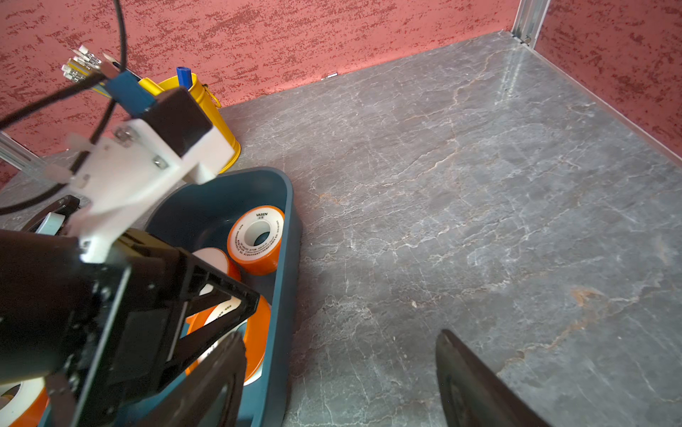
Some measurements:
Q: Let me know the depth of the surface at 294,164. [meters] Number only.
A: 0.359
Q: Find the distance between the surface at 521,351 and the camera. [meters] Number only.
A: 0.179
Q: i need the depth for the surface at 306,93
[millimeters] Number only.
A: 475
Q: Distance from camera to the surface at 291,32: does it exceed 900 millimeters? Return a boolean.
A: False
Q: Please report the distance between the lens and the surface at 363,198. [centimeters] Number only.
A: 29.3
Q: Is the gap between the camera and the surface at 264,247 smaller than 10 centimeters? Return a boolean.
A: False
